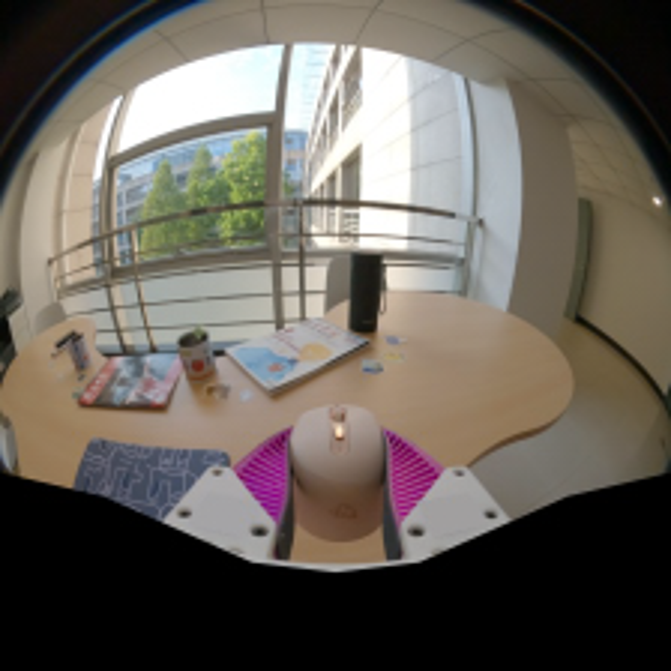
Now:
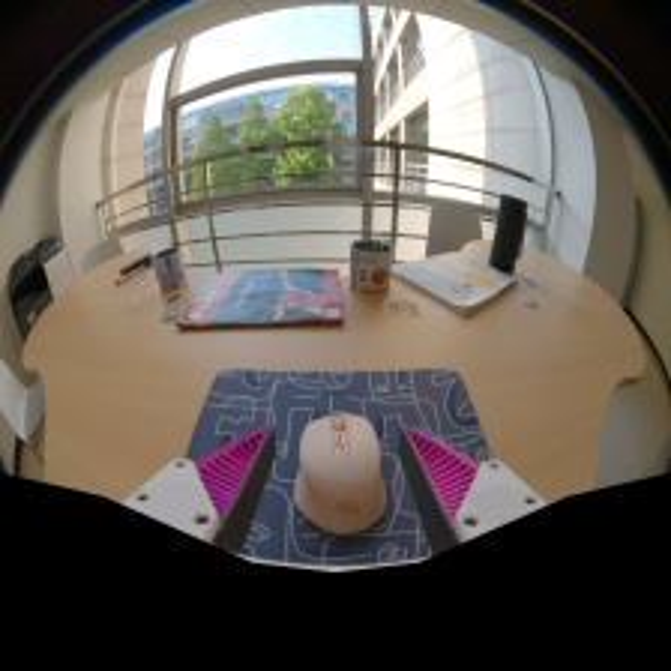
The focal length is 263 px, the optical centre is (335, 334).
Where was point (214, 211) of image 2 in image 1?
[143, 277]
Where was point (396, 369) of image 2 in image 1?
[181, 448]
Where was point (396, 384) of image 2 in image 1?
[177, 460]
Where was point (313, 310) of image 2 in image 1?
[149, 395]
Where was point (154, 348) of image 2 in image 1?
[66, 417]
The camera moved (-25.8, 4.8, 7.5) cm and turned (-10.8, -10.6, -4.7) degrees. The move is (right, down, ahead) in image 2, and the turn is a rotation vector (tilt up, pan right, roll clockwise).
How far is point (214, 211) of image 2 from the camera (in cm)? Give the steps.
In image 1: (143, 277)
Lens distortion: too large to triangulate
Depth ≈ 168.6 cm
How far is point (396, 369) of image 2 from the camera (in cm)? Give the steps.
In image 1: (181, 448)
Lens distortion: too large to triangulate
Depth ≈ 31.8 cm
